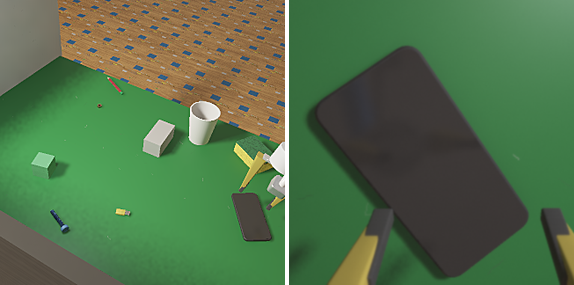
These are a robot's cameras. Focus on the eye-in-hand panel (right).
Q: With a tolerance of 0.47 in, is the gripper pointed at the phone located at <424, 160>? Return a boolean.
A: false
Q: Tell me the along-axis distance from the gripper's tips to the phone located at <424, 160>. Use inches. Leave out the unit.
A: 1.9
